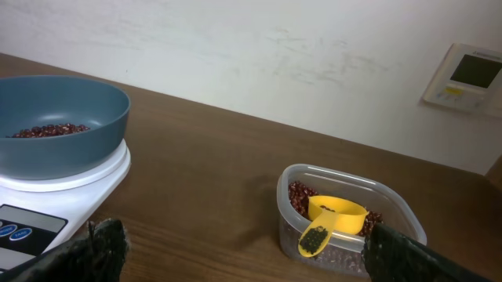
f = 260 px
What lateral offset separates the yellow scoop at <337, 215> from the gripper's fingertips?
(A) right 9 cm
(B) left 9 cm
A
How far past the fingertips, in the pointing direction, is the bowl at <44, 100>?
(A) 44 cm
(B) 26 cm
B
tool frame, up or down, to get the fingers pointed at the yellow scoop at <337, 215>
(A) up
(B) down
B
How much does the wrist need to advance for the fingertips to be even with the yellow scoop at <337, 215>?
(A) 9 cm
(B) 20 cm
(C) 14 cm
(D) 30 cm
C
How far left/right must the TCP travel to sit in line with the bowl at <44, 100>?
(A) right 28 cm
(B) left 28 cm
B
